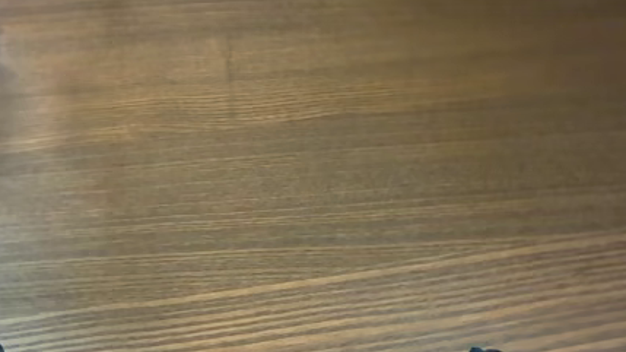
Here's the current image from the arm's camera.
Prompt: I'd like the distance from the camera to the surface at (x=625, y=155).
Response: 35.9 centimetres.

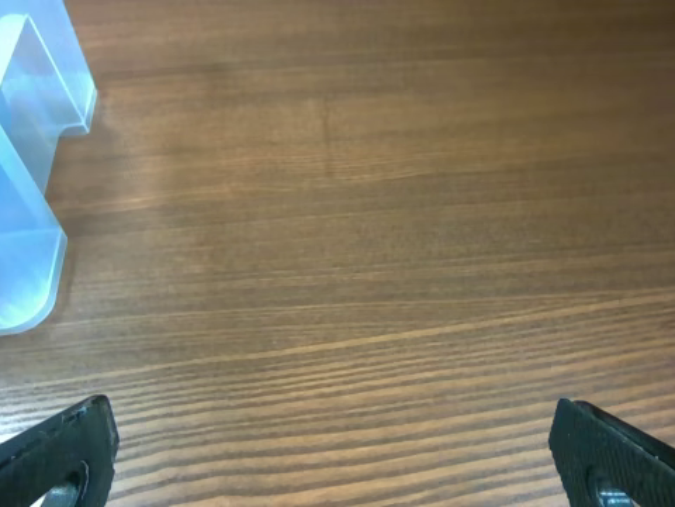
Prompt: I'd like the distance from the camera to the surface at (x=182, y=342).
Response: 26.6 centimetres.

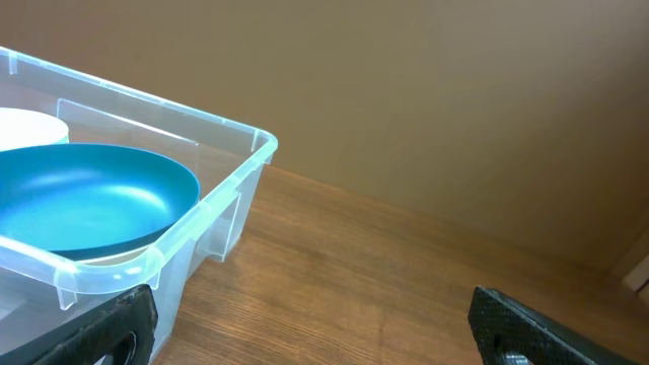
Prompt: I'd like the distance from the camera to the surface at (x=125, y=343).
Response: 8.0 centimetres.

